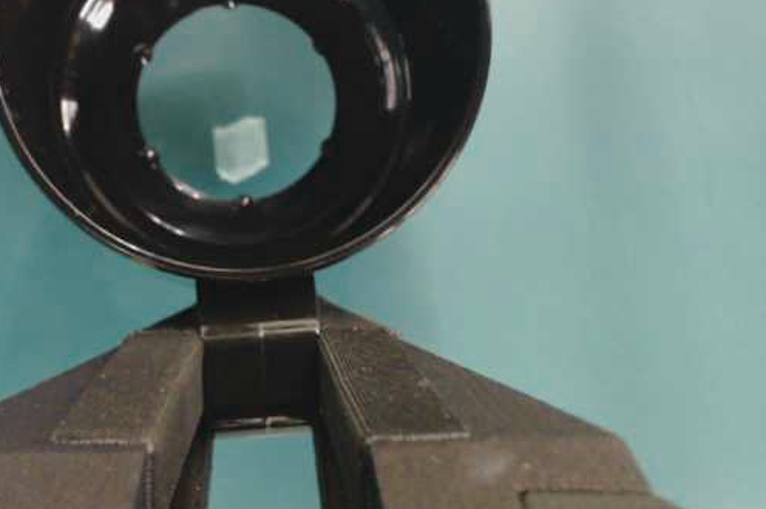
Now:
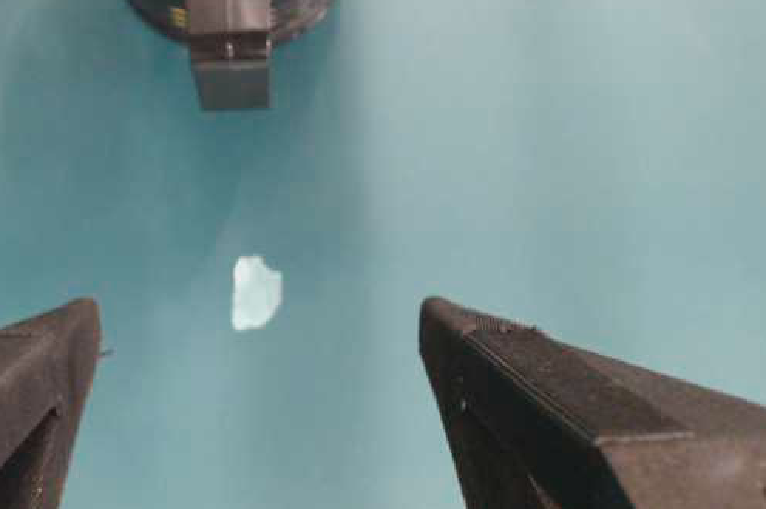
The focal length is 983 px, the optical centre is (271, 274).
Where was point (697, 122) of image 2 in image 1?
out of view
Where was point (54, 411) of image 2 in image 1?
on the gripper
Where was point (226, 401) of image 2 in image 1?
out of view
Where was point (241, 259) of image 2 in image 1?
out of view
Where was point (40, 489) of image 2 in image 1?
on the gripper
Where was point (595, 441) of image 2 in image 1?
on the gripper
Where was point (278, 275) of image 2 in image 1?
out of view
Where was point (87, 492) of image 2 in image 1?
out of view
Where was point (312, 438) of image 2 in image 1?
out of view
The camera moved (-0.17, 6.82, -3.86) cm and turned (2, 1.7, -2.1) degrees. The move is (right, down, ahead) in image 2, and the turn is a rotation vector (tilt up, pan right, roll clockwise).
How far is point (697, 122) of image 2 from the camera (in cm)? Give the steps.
Same point in image 1: out of view, so can't triangulate
Depth by eye ≈ 24.9 cm
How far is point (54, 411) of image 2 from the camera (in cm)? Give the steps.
Same point in image 1: it moves with the camera, so can't triangulate
Depth by eye ≈ 14.0 cm
